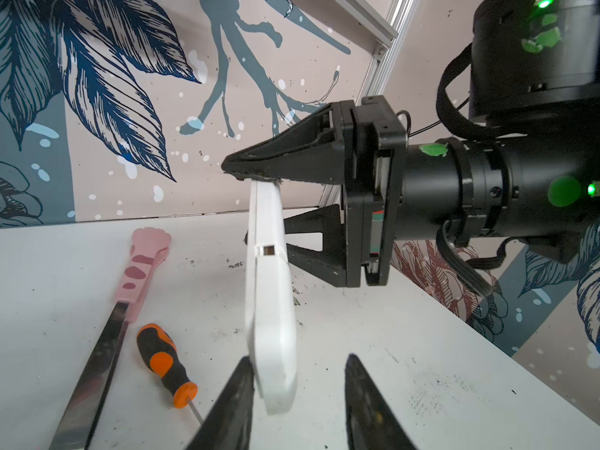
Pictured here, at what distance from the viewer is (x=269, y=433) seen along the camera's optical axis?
0.22 meters

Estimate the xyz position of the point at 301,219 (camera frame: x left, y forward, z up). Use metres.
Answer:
(-0.001, 0.206, 0.004)

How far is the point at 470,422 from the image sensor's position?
0.995ft

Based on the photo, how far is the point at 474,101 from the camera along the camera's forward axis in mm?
153

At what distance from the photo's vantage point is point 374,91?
0.63 meters

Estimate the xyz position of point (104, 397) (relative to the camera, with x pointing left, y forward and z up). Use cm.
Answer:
(15.5, 20.2, -12.7)

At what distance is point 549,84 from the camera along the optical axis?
123mm

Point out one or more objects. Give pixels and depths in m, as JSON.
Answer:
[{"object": "orange-and-black screwdriver", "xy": [163, 360], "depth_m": 0.222}, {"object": "table", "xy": [15, 297], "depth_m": 0.244}, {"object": "white remote", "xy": [270, 313], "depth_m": 0.090}]

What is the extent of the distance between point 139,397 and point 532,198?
0.30 metres

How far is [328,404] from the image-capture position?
262 millimetres

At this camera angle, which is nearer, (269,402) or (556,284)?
(269,402)

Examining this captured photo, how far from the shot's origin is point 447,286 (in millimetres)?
564

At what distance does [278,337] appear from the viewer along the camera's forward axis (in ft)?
0.28

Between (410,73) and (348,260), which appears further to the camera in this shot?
(410,73)

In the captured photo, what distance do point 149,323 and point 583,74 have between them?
1.133ft

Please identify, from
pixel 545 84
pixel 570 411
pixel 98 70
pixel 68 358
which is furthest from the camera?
pixel 570 411

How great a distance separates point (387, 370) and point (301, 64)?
1.700 feet

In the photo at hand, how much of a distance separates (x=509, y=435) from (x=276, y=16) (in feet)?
2.13
